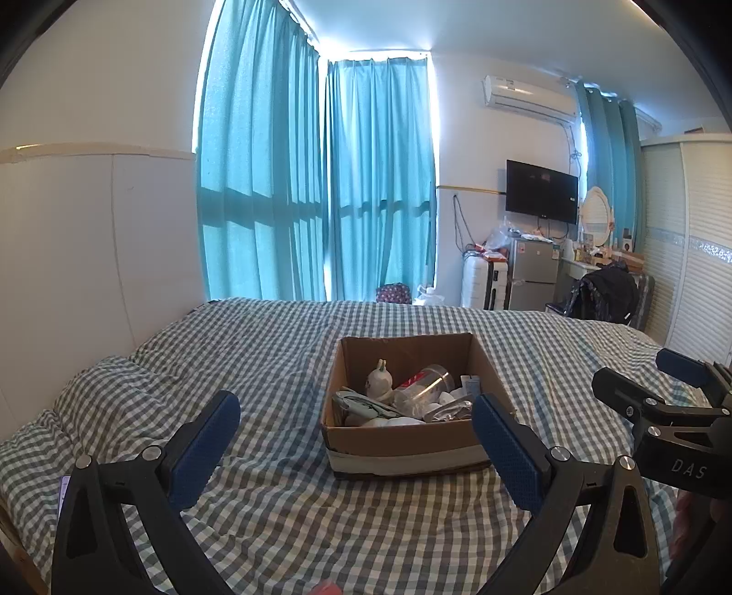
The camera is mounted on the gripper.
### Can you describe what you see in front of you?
I see a bedroom with an open box of assorted items on a checked bed, with curtained windows, a wall-mounted air conditioner, a TV and a small fridge beyond, and dark gripper parts in the foreground.

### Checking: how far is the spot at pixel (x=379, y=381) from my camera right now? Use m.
approximately 0.416 meters

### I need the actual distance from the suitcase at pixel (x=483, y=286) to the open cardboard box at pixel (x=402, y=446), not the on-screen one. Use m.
approximately 1.790 meters

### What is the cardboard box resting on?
The cardboard box is on the bed with the checked cover.

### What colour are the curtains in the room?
Turquoise blue

